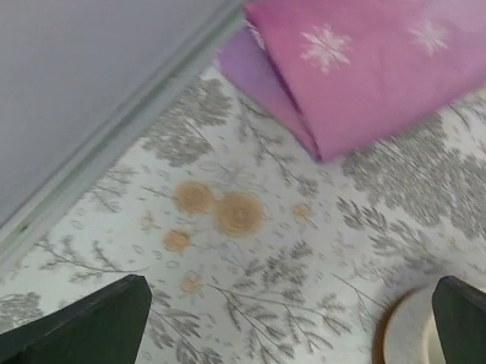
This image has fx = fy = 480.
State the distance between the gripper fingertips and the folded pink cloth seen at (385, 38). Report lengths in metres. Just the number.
0.313

